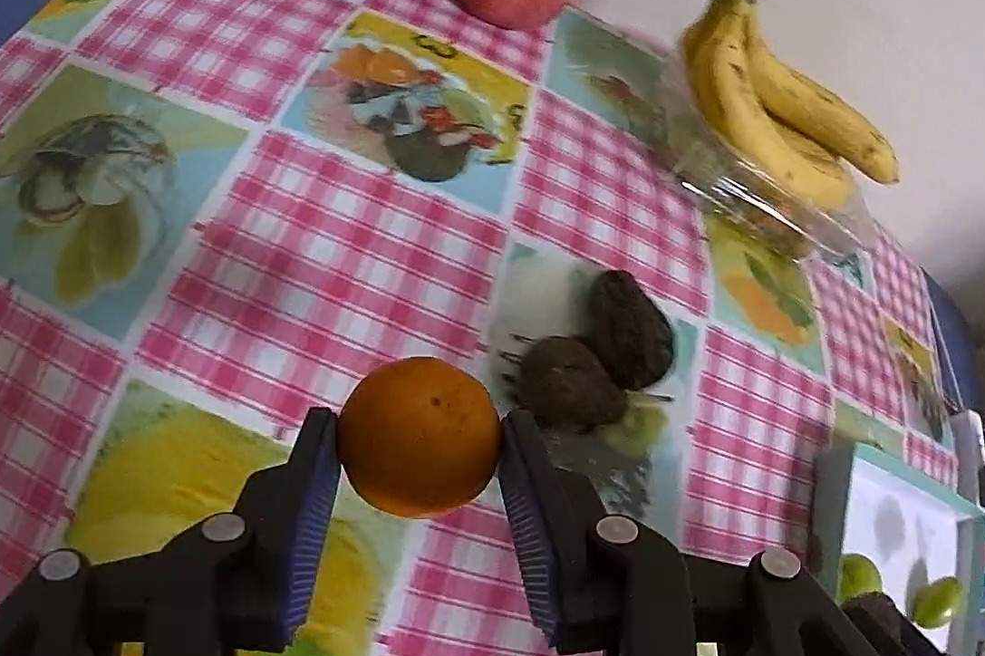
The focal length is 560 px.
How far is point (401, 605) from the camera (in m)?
0.172
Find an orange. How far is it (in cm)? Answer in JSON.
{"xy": [420, 433], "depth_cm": 10.2}
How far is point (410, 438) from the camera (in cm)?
10.2
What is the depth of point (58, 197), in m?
0.201
